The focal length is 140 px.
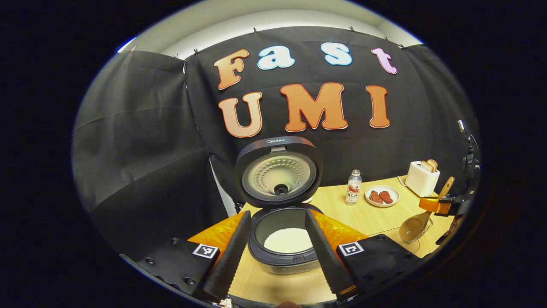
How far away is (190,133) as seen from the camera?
33.10 inches

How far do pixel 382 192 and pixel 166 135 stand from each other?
133.0 centimetres

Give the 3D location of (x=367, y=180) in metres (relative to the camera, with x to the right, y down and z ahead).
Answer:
(0.628, 0.173, 0.752)

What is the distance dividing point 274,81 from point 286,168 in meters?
0.610

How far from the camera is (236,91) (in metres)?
0.729

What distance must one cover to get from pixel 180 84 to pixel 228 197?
116.7 centimetres

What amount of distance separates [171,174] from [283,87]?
86.7 cm

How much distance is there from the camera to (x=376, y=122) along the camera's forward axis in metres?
0.606

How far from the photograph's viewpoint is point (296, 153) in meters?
0.298

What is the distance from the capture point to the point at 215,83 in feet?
2.440

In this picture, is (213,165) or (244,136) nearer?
(244,136)

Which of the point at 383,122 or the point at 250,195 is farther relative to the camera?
the point at 383,122

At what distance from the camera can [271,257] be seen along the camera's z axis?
0.839 feet

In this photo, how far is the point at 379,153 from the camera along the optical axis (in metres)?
0.666

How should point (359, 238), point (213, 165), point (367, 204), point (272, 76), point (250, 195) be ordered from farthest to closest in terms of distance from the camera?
point (213, 165) > point (272, 76) > point (367, 204) > point (250, 195) > point (359, 238)

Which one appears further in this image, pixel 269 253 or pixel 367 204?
pixel 367 204

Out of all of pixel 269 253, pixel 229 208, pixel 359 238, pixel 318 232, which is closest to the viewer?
pixel 359 238

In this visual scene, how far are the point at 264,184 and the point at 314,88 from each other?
621 mm

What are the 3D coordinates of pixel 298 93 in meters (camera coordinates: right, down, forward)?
(0.131, -0.391, 0.660)

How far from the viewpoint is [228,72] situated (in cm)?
69.0

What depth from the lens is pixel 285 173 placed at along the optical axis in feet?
1.174

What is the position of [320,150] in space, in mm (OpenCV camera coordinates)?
(270, -45, 763)

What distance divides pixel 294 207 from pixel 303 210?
0.030 m
